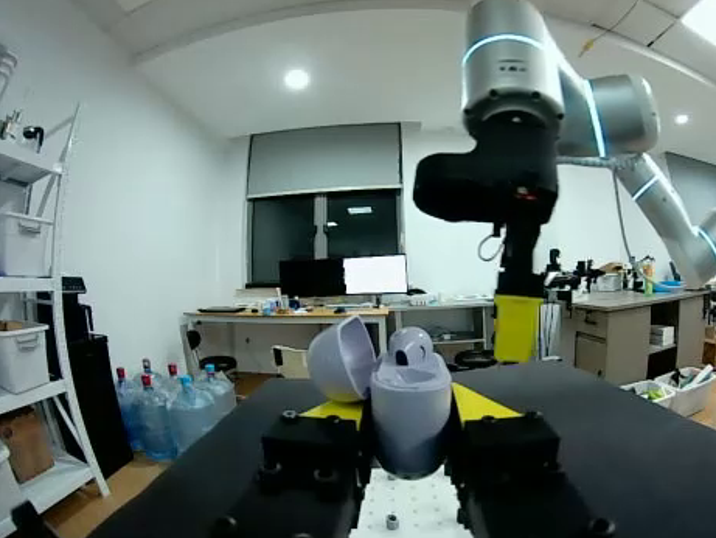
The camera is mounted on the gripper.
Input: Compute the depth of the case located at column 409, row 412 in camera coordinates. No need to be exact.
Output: 0.1 m.
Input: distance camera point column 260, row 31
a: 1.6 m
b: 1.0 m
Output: a: 1.6 m
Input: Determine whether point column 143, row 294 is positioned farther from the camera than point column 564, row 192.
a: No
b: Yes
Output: a: No
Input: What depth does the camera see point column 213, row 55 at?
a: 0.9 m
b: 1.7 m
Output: b: 1.7 m
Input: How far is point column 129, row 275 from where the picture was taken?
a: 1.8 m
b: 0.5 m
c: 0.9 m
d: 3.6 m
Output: a: 1.8 m
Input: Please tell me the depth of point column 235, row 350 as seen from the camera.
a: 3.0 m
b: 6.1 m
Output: a: 3.0 m
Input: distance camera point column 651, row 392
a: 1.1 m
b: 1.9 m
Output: a: 1.1 m
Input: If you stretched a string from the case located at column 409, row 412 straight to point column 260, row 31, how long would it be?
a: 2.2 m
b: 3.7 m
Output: a: 2.2 m
